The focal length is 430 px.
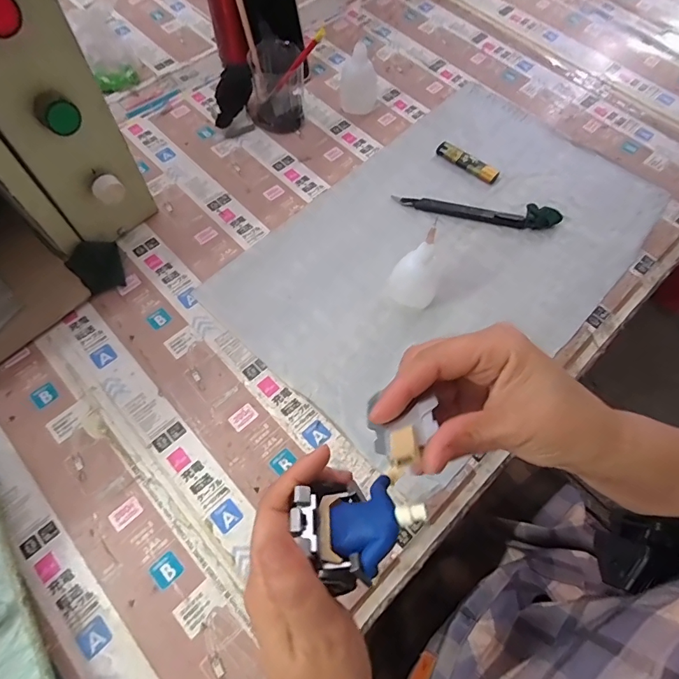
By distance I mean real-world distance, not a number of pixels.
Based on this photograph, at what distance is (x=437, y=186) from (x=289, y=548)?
1.436 ft

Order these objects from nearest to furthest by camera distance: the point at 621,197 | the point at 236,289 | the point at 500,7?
the point at 236,289, the point at 621,197, the point at 500,7

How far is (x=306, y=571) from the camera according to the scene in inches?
7.00

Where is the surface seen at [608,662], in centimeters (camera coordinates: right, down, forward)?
(12.9, 15.5, 20.4)

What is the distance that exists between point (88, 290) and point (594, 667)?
47.9 centimetres

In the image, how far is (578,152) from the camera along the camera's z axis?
0.531 metres

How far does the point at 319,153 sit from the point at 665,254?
41.0cm

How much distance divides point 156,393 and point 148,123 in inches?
14.48

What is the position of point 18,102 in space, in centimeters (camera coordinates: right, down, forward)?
(-23.9, -17.7, 31.7)

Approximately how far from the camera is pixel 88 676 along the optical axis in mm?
289

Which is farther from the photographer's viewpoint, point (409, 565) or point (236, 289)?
point (236, 289)

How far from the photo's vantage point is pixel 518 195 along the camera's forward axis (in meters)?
0.503

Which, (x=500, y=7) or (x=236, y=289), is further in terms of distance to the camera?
(x=500, y=7)

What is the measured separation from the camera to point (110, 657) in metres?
0.295

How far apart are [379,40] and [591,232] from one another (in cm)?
41.2

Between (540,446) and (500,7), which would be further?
(500,7)

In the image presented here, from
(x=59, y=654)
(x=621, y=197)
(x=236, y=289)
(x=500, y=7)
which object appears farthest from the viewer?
(x=500, y=7)

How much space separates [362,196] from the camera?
49.1 centimetres

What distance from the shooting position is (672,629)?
0.638ft

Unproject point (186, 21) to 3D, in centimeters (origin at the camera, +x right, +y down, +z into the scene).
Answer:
(-22.5, -46.9, 62.8)

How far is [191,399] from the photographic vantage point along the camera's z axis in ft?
1.250

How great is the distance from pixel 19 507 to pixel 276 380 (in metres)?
0.223

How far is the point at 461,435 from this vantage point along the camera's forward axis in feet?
0.609
